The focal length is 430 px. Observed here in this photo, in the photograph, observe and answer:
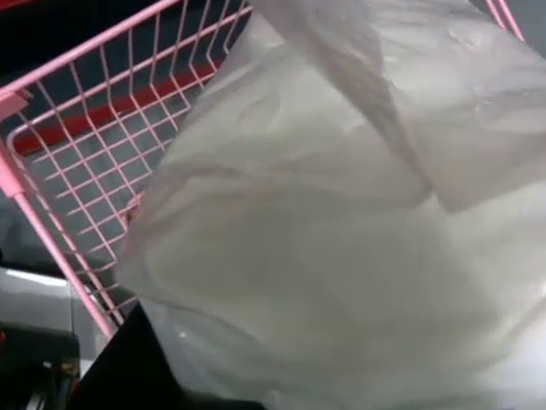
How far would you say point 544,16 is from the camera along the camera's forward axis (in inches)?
49.76

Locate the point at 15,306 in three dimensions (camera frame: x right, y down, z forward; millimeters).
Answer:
(-448, 179, 820)

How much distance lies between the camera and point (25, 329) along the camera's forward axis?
821mm

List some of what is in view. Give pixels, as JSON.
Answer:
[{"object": "pack", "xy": [410, 254]}]

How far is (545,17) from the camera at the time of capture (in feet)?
4.15

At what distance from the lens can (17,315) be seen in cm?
82.0

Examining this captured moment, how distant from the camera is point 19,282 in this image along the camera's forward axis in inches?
32.42

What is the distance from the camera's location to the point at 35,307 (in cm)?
82.3

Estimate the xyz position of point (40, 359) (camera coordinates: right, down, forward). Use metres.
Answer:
(-0.413, 0.277, 0.829)

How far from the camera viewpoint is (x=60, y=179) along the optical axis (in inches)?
39.90

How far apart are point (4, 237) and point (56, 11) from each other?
0.52m

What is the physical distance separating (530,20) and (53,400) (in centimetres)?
156.3

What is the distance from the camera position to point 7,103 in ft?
1.25
